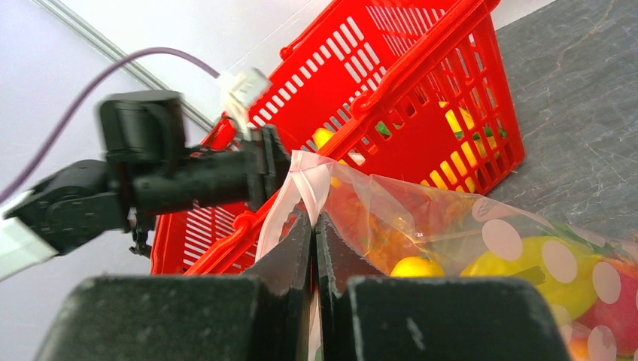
[request] how far away is the point at [17, 198] from the camera in this shot
[reply] about 0.285 metres
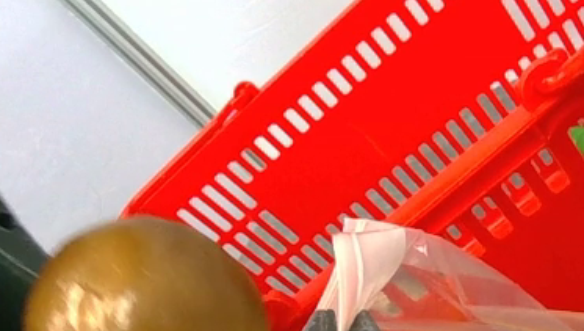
[request] how far away is the point at [462, 243] from the camera in this shot
[reply] about 0.279 metres
